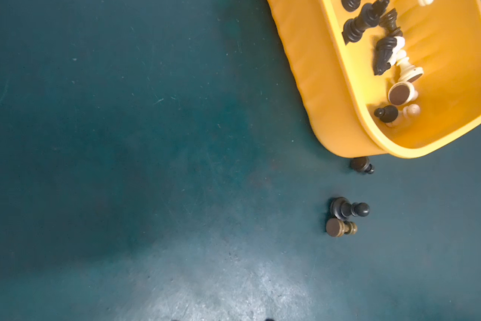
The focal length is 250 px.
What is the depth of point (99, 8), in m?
0.178
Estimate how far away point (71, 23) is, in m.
0.172
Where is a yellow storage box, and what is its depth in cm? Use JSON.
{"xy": [446, 31], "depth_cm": 22.9}
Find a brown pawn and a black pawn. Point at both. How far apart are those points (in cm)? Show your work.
Brown pawn: pixel (339, 228), depth ≈ 21.5 cm
Black pawn: pixel (354, 24), depth ≈ 19.4 cm
Difference across the image ≈ 15.0 cm
Depth difference = 21.5 - 19.4 = 2.1 cm
Distance = √(difference across the image² + depth difference²) = √(15.0² + 2.1²) = 15.1 cm
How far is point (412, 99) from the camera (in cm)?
25.7
